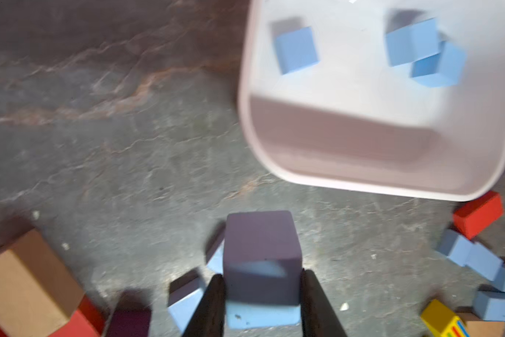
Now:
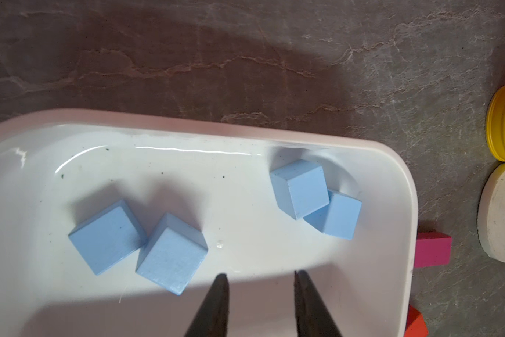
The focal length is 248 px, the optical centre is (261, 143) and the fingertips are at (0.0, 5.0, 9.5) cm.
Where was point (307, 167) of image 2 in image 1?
[424, 20]
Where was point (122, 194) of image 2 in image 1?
[305, 25]
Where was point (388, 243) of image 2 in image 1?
[495, 89]
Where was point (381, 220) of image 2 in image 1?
[488, 72]
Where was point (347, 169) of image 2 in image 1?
[450, 34]
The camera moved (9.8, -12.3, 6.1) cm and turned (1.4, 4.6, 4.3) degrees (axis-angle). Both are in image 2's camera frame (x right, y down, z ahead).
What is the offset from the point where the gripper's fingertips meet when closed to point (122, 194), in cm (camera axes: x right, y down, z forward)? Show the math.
In image 1: (305, 25)
Lens distortion: small, but non-square pixels can throw off triangulation
Depth ≈ 15.9 cm
Right of the camera ≈ -8.9 cm
Down from the camera ≈ 3.0 cm
Offset = (right, down, depth) − fingertips = (-8.9, 3.0, 15.9) − (0.0, 5.0, 9.5) = (-8.9, -2.0, 6.4) cm
Would closing now pinch that exact spot? no
